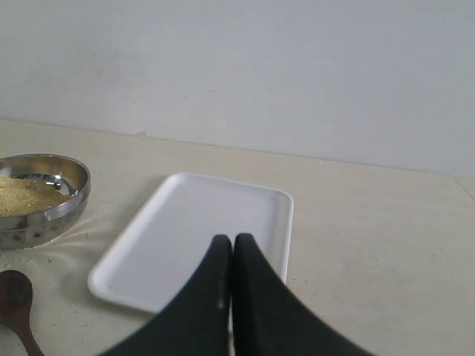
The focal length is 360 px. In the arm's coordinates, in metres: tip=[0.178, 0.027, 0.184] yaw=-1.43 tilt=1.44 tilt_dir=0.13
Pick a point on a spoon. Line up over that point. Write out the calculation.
Spoon: at (15, 285)
Going straight down, the gripper lands: below the image
Gap right in the image ≈ -0.194 m
Gap up in the image ≈ 0.165 m
Image right, in the arm's axes = (cos(yaw), sin(yaw)) = (cos(-1.43), sin(-1.43)) = (0.140, -0.990)
Image up, in the arm's axes = (-sin(yaw), cos(yaw)) = (0.990, 0.140)
Move = gap right × image right + gap up × image up = -0.194 × (0.140, -0.990) + 0.165 × (0.990, 0.140) = (0.136, 0.215) m
Target = tip + move = (0.178, 0.027) + (0.136, 0.215) = (0.314, 0.242) m
Length of the move = √(0.136² + 0.215²) = 0.254 m
Lined up before the move (within 0.02 m)? 0.254 ≥ 0.02, so no
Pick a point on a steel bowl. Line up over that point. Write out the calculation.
Steel bowl: at (30, 230)
Going straight down, the gripper lands: below the image
Gap right in the image ≈ -0.194 m
Gap up in the image ≈ 0.207 m
Image right, in the arm's axes = (cos(yaw), sin(yaw)) = (cos(-1.43), sin(-1.43)) = (0.140, -0.990)
Image up, in the arm's axes = (-sin(yaw), cos(yaw)) = (0.990, 0.140)
Move = gap right × image right + gap up × image up = -0.194 × (0.140, -0.990) + 0.207 × (0.990, 0.140) = (0.178, 0.221) m
Target = tip + move = (0.178, 0.027) + (0.178, 0.221) = (0.356, 0.248) m
Length of the move = √(0.178² + 0.221²) = 0.284 m
Lined up before the move (within 0.02 m)? 0.284 ≥ 0.02, so no
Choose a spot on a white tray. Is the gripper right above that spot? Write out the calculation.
White tray: at (162, 246)
Going straight down, the gripper lands: below the image
Gap right in the image ≈ -0.069 m
Gap up in the image ≈ 0.245 m
Image right, in the arm's axes = (cos(yaw), sin(yaw)) = (cos(-1.43), sin(-1.43)) = (0.140, -0.990)
Image up, in the arm's axes = (-sin(yaw), cos(yaw)) = (0.990, 0.140)
Move = gap right × image right + gap up × image up = -0.069 × (0.140, -0.990) + 0.245 × (0.990, 0.140) = (0.233, 0.103) m
Target = tip + move = (0.178, 0.027) + (0.233, 0.103) = (0.411, 0.130) m
Length of the move = √(0.233² + 0.103²) = 0.255 m
Lined up (within 0.02 m)? 0.255 ≥ 0.02, so no
